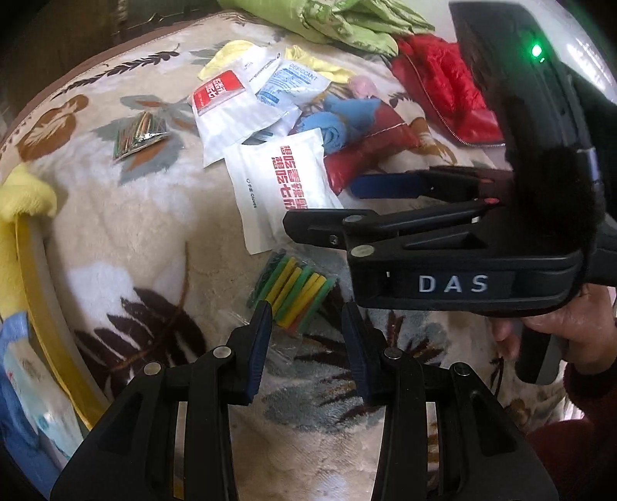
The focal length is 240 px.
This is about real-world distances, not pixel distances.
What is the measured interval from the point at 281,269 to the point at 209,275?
0.044 meters

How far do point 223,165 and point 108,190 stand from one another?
9.5 centimetres

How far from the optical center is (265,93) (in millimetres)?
157

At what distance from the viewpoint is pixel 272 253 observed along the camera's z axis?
0.154 meters

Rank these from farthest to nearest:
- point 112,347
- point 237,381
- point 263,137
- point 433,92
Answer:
point 433,92
point 263,137
point 112,347
point 237,381

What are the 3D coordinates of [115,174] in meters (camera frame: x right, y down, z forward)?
(-0.149, -0.062, 0.134)

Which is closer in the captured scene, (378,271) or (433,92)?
(378,271)

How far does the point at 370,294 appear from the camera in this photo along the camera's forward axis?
0.070 metres

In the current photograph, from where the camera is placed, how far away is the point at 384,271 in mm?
65

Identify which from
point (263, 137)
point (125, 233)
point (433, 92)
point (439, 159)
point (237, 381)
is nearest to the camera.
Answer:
point (237, 381)

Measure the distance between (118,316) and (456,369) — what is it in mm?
171

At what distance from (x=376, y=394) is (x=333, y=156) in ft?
0.545

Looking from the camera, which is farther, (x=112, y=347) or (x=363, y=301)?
(x=112, y=347)

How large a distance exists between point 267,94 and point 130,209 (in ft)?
0.443

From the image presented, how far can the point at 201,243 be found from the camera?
14.1 centimetres

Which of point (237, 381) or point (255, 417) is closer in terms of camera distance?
point (237, 381)

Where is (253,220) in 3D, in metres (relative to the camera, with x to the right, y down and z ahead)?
(-0.035, -0.022, 0.157)

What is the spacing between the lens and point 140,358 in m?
0.103

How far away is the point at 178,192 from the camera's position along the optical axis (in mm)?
148

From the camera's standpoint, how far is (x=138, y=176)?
14.0 centimetres

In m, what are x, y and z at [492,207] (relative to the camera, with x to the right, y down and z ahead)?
(0.074, -0.018, 0.072)

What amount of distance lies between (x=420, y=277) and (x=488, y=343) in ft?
0.624

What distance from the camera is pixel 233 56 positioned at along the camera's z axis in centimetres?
18.7
